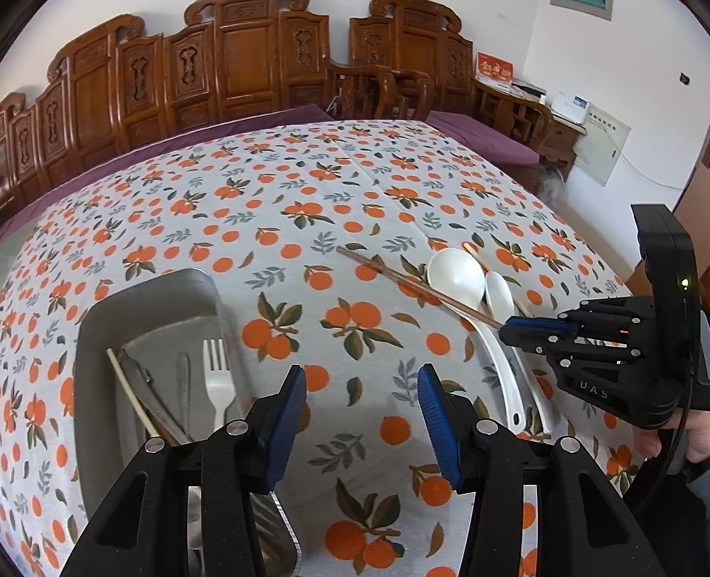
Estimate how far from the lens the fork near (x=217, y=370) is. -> 19.0 centimeters
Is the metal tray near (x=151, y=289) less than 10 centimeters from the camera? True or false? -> false
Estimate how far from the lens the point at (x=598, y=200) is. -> 121.2 centimeters
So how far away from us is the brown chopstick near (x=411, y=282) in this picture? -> 26.7 centimeters
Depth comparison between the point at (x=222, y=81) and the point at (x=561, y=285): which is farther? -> the point at (x=222, y=81)
